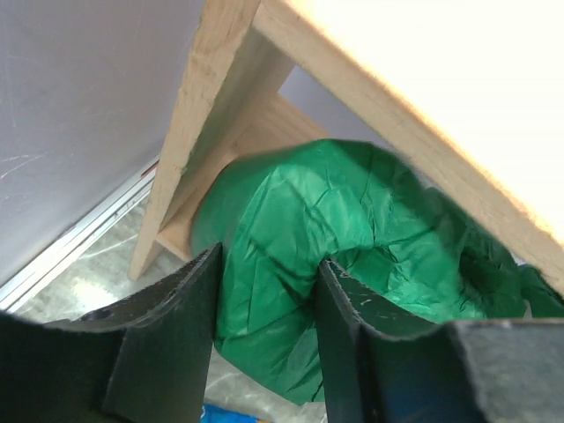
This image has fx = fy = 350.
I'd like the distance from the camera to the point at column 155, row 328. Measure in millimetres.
73 mm.
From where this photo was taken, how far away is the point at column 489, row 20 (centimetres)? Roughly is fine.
13 cm.
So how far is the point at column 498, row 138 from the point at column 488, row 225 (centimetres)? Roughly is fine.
3 cm.
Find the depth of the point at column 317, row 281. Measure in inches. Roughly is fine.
5 in.
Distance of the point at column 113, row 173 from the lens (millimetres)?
436 mm.
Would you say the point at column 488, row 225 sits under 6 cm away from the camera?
No.
